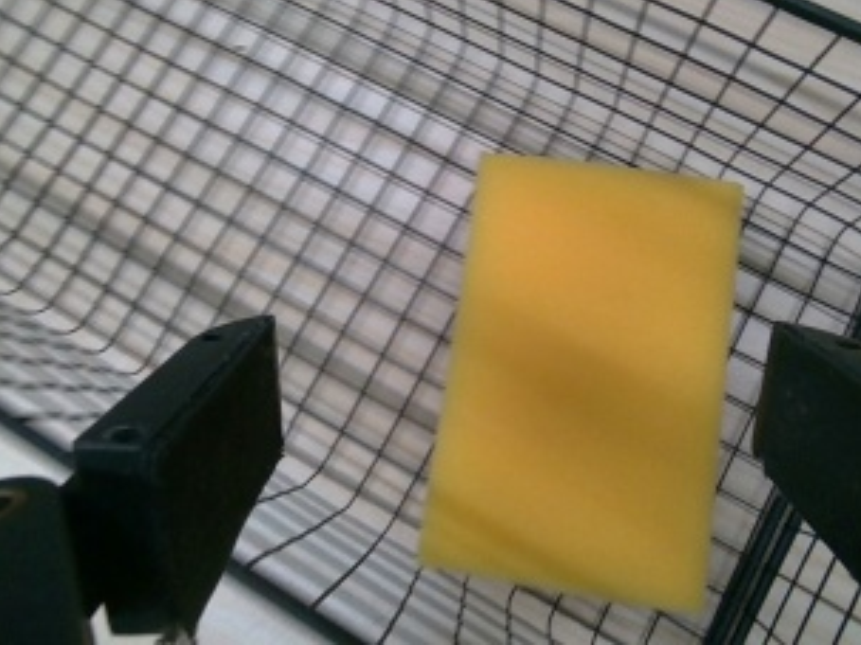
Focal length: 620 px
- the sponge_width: 7 cm
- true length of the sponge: 10 cm
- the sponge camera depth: 15 cm
